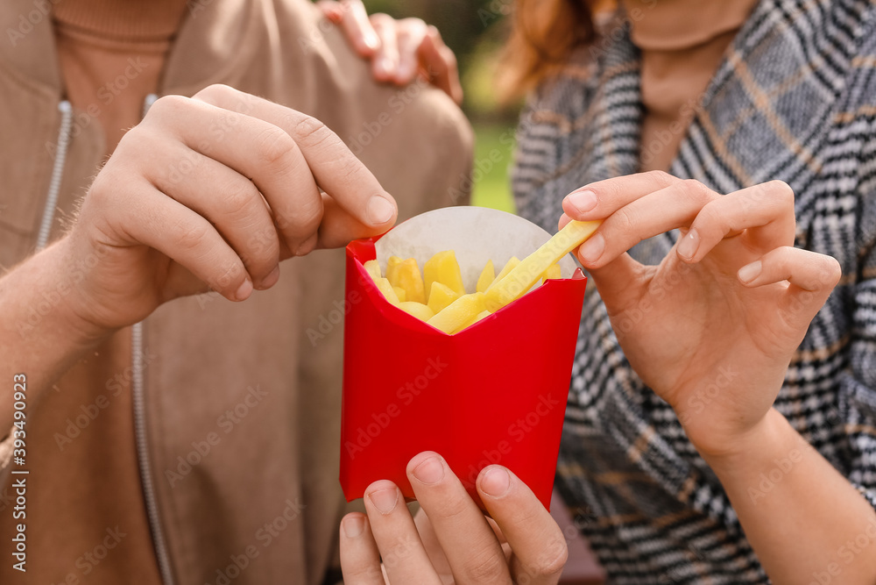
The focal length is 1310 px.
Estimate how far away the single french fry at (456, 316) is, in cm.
49.7
